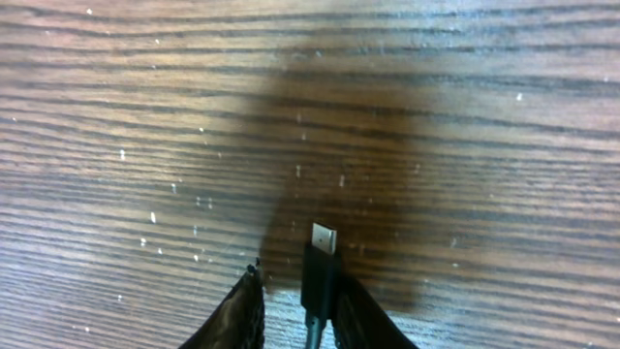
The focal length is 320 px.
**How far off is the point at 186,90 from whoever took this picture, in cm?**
The camera is 9 centimetres from the point at 186,90.

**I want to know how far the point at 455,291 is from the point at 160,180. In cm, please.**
approx 10 centimetres

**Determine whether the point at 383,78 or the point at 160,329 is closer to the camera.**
The point at 383,78 sits closer.

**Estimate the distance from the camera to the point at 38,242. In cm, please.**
The camera is 12 centimetres from the point at 38,242.

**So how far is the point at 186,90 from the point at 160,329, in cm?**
Best guess: 9 centimetres.

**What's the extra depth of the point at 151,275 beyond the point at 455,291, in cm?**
2 centimetres more distance.

